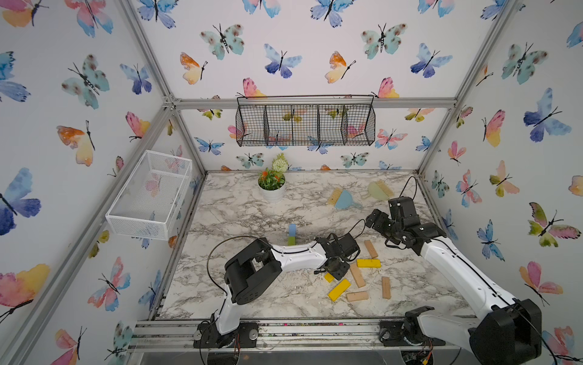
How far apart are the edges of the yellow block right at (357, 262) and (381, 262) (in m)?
0.095
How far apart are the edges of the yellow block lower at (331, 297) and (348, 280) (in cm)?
9.1
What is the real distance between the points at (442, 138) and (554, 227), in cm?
58.9
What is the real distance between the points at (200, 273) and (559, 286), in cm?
109.8
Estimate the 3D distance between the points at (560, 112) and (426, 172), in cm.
65.4
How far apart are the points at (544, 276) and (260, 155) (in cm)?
113.7
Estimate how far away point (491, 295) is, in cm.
42.9
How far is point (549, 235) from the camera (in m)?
0.612
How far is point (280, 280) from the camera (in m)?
0.873
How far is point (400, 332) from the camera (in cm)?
75.0
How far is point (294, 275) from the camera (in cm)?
88.6
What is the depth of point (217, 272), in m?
0.889
